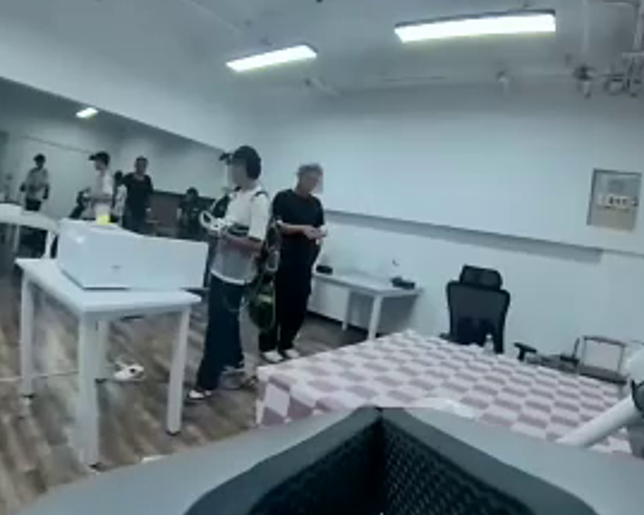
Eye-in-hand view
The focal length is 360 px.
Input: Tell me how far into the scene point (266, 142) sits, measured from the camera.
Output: 5.34m
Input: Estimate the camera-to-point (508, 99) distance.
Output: 3.25m
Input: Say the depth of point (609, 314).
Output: 2.68m
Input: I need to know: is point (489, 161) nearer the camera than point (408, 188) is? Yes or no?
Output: yes
